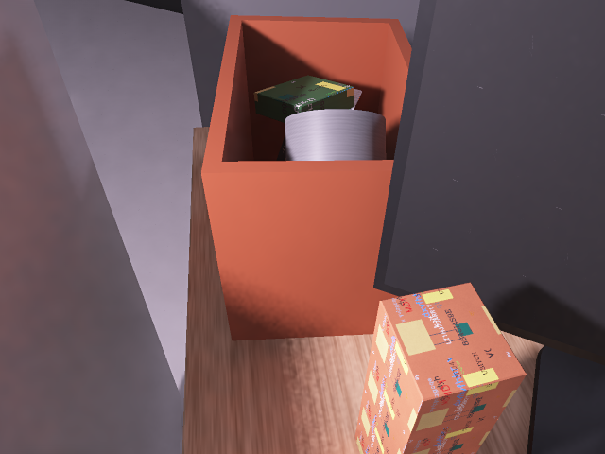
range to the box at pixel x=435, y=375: 257 mm
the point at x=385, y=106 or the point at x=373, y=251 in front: The point at x=373, y=251
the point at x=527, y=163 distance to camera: 284 mm
